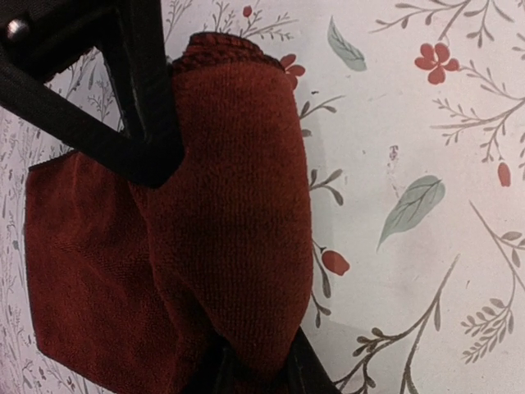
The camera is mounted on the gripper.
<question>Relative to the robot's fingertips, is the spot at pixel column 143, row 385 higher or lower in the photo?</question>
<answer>Lower.</answer>
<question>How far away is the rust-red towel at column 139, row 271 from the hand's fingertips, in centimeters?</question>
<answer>6.1 cm.</answer>
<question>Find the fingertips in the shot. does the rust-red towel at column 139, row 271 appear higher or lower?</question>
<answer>Higher.</answer>
